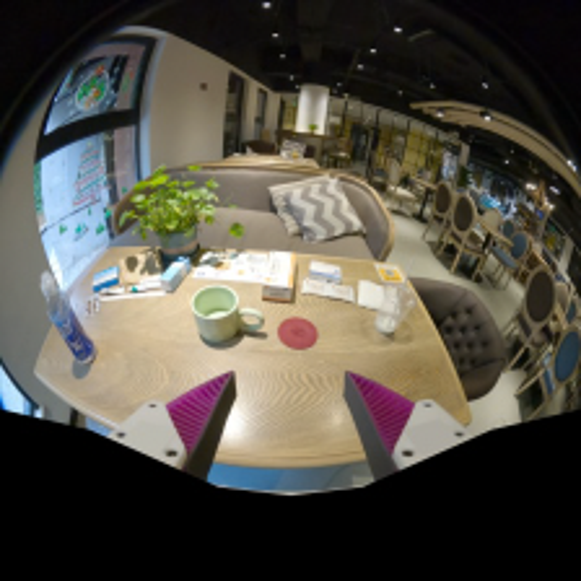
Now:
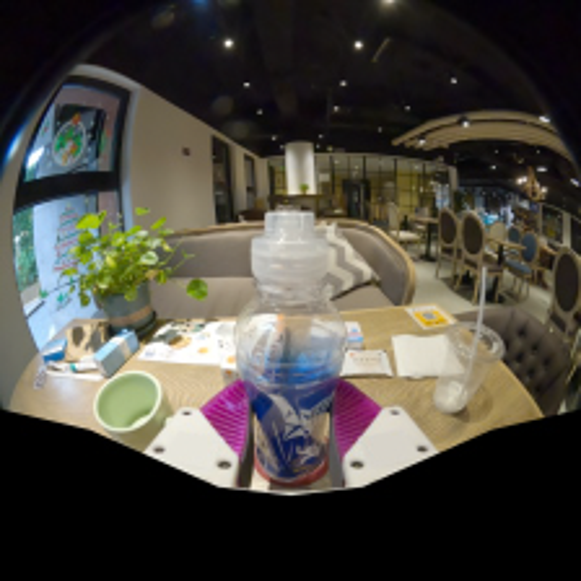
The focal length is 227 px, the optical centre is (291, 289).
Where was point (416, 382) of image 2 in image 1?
[367, 310]
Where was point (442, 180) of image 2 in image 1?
[453, 151]
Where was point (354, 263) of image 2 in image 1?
[347, 215]
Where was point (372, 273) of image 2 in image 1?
[360, 226]
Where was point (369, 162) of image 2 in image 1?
[383, 115]
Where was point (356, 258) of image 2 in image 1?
[350, 211]
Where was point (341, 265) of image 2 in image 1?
[335, 215]
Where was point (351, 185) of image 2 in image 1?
[360, 129]
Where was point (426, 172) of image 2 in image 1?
[439, 139]
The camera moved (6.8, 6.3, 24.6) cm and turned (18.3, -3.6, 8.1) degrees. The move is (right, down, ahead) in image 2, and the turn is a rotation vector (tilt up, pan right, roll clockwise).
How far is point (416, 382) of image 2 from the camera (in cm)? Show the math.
Match in image 1: (367, 310)
Lens distortion: too large to triangulate
Depth ≈ 28.5 cm
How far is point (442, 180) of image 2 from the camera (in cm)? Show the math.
Match in image 1: (453, 151)
Lens distortion: too large to triangulate
Depth ≈ 485.2 cm
